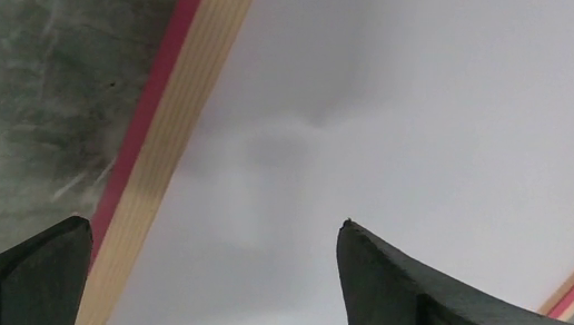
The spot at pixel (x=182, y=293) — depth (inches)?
8.4 inches from the camera.
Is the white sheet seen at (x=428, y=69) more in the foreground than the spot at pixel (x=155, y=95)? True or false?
False
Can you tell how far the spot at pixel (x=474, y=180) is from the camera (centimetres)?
Depth: 25.8 centimetres.
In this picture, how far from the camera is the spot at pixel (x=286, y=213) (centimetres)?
About 21.4 centimetres.
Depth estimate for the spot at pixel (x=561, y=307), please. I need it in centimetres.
Close to 35.4 centimetres.
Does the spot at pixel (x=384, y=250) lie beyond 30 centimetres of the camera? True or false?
False
